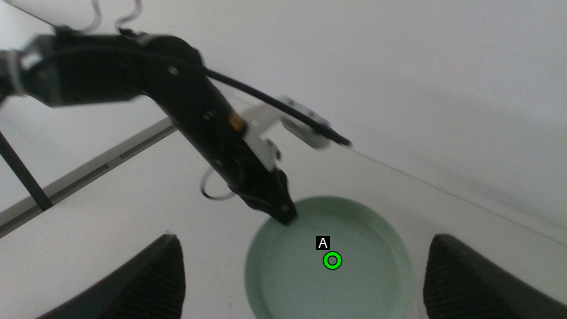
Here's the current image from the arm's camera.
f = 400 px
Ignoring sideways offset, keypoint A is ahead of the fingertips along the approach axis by 30.4 cm.
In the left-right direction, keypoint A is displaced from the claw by 5.0 cm to the right.
